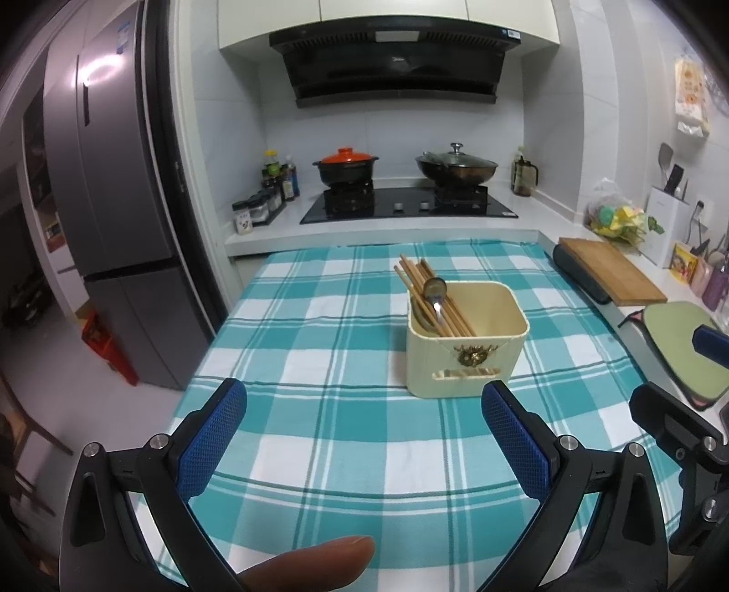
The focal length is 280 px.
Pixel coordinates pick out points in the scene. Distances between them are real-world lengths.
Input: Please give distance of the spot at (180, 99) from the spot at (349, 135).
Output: 78.6 cm
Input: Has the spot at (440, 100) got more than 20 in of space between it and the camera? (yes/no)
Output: yes
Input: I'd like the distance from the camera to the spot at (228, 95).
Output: 73.6 cm
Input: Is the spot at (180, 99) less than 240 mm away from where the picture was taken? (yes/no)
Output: no
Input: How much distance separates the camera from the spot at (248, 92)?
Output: 87.8 cm
